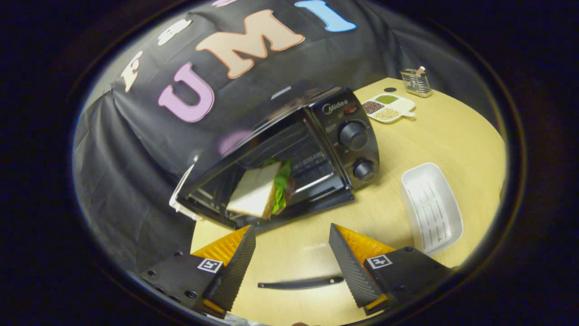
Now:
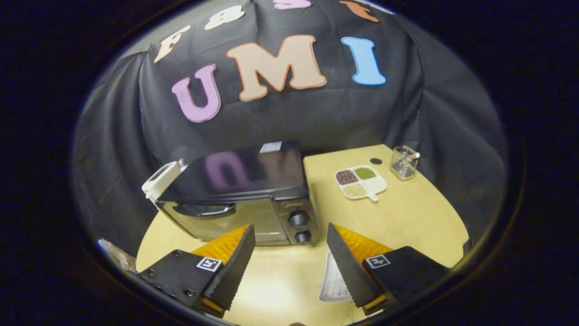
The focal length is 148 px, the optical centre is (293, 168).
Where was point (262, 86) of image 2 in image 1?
[246, 60]
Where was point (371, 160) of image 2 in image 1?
[385, 90]
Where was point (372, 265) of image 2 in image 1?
on the gripper
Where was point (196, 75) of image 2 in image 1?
[176, 79]
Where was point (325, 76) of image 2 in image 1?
[300, 34]
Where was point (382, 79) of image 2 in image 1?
[352, 25]
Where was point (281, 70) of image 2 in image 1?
[257, 41]
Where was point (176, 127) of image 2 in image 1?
[181, 135]
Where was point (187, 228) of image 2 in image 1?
[225, 213]
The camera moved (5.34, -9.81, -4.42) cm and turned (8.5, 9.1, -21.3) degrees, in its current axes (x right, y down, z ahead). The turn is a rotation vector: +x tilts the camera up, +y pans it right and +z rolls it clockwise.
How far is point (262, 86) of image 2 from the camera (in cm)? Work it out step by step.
Match in image 1: (246, 60)
Lens distortion: too large to triangulate
Depth ≈ 52.6 cm
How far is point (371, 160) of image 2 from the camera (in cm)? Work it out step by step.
Match in image 1: (385, 90)
Lens distortion: too large to triangulate
Depth ≈ 57.3 cm
